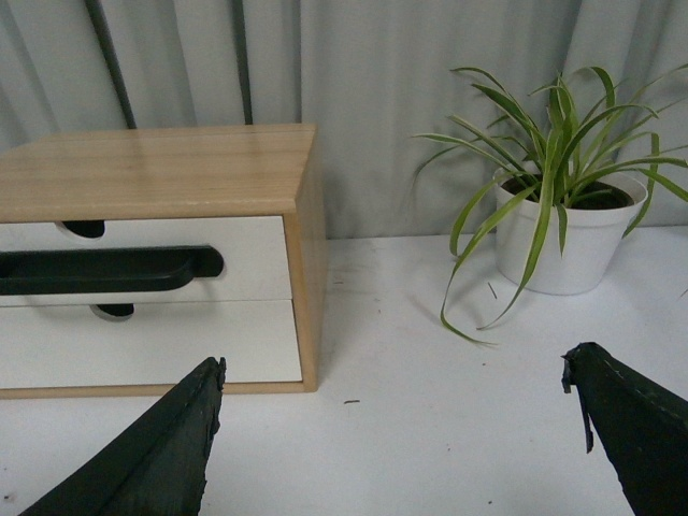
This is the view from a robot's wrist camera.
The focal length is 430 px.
right of the claw: the handle? Return a boolean. Answer: false
from the fingertips, is the drawer at (54, 346) under 0.3 metres away
Return a boolean. Answer: false
How far in front of the end effector tip, along its axis, is the handle? Roughly is fine. Answer: about 0.20 metres
